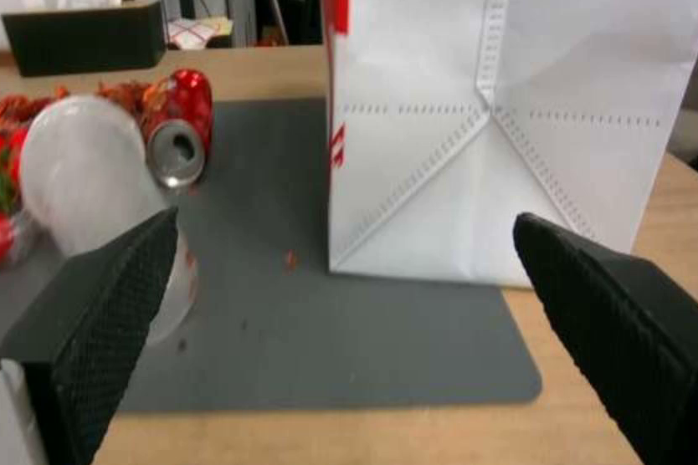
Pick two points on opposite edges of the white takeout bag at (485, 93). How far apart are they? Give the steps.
True size ~ 19.7 cm
Opposite edges: (328, 93), (684, 93)
Size in the image = 684 - 328 = 356 px
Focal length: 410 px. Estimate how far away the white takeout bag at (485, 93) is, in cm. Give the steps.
Distance = focal length * true size / size in the image = 410 * 19.7 / 356 = 22.7 cm
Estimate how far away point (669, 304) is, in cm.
7.7
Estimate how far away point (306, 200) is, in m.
0.38
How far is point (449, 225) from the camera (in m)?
0.28
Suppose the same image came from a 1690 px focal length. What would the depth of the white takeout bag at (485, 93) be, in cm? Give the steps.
Distance = focal length * true size / size in the image = 1690 * 19.7 / 356 = 93.5 cm
